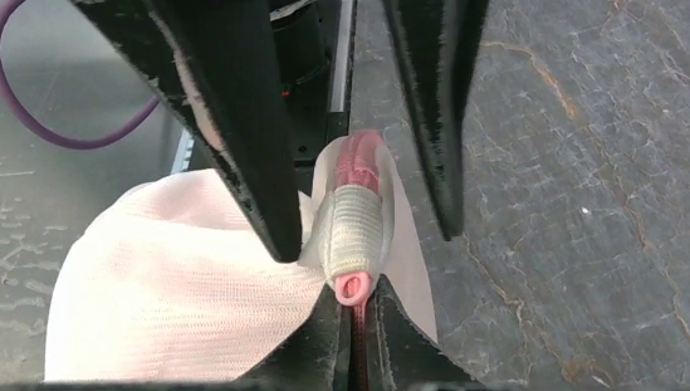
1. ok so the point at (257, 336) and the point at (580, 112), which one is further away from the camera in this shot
The point at (580, 112).
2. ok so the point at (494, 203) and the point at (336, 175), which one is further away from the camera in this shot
The point at (494, 203).
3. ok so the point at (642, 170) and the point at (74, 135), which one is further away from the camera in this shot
The point at (74, 135).
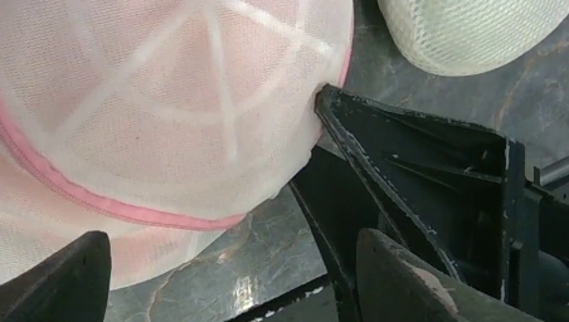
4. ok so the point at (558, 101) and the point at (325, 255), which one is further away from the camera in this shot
The point at (558, 101).
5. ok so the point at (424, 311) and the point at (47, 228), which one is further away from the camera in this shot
The point at (47, 228).
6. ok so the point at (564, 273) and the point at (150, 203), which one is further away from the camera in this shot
The point at (564, 273).
